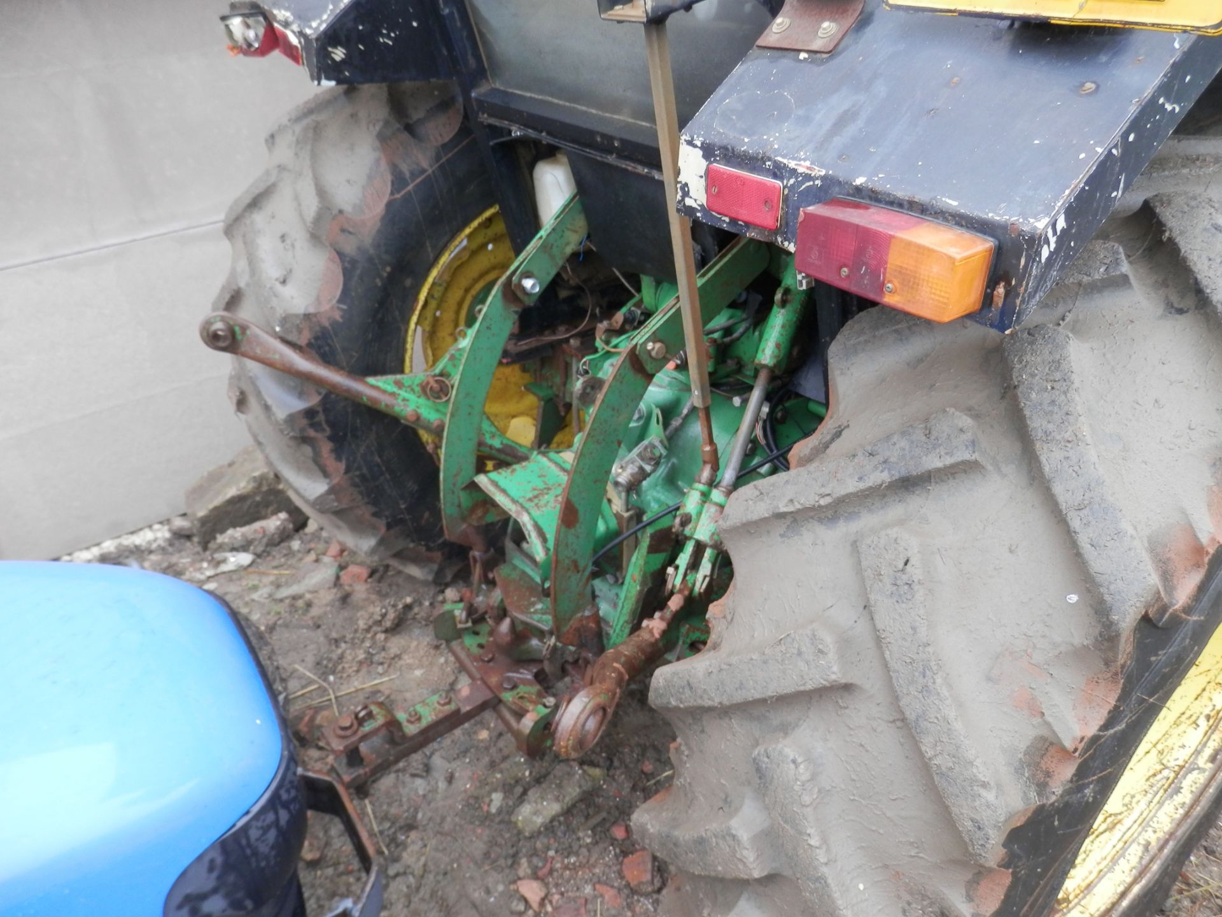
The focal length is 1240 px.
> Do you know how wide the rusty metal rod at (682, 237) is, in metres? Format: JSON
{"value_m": 0.03}
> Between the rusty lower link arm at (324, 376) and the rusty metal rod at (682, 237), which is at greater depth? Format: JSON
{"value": "rusty lower link arm"}
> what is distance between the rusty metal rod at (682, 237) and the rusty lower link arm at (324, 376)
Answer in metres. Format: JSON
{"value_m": 0.87}
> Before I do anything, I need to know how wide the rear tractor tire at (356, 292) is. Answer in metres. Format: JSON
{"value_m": 0.54}
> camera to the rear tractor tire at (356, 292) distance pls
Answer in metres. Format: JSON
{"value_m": 2.47}
